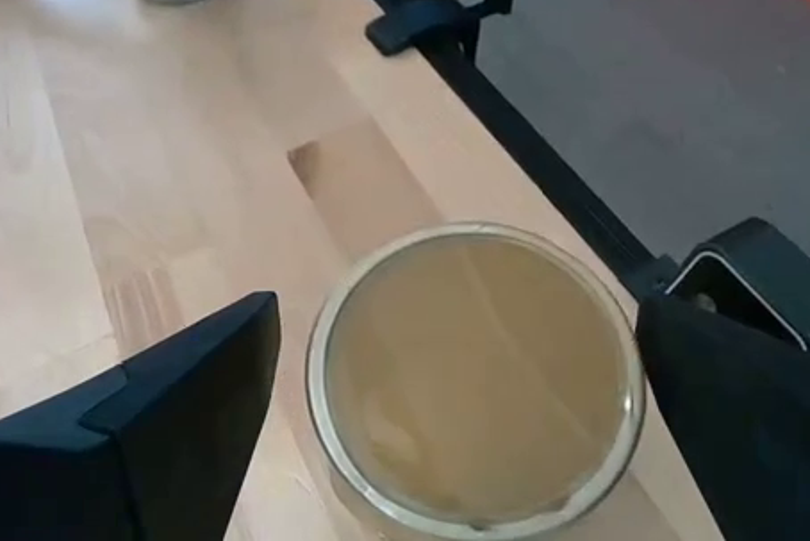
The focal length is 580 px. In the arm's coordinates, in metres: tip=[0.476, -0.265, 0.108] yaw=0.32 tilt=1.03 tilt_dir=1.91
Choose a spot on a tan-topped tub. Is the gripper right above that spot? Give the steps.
Tan-topped tub: pixel (473, 372)
Going straight down, the gripper lands at: (457, 325)
Offset right in the picture ≈ 0.002 m
Offset up in the picture ≈ -0.011 m
Picture right, in the arm's axes = (cos(yaw), sin(yaw)) = (cos(0.32), sin(0.32)) = (0.949, 0.315)
Picture up, in the arm's axes = (-sin(yaw), cos(yaw)) = (-0.315, 0.949)
Move = offset right × picture right + offset up × picture up = 0.002 × (0.949, 0.315) + (-0.011) × (-0.315, 0.949) = (0.005, -0.010) m
Goal = tip + move = (0.476, -0.265) + (0.005, -0.010) = (0.481, -0.275) m
Length of the move = √(0.005² + (-0.010)²) = 0.011 m
Lined up (within 0.02 m)? 0.011 < 0.02, so yes
